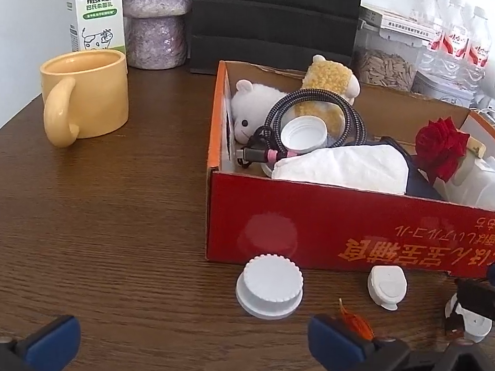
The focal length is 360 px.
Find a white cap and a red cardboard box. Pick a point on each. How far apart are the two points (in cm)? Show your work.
White cap: at (269, 284), depth ≈ 20.4 cm
Red cardboard box: at (320, 226), depth ≈ 20.3 cm
Gap across the image ≈ 4.6 cm
Depth gap = 20.4 - 20.3 = 0.1 cm
Distance = √(gap across the image² + depth gap²) = √(4.6² + 0.1²) = 4.6 cm
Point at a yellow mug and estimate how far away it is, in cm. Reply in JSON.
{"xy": [83, 85], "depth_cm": 32.2}
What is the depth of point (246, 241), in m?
0.22
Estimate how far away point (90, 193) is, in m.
0.29
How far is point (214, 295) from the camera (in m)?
0.22
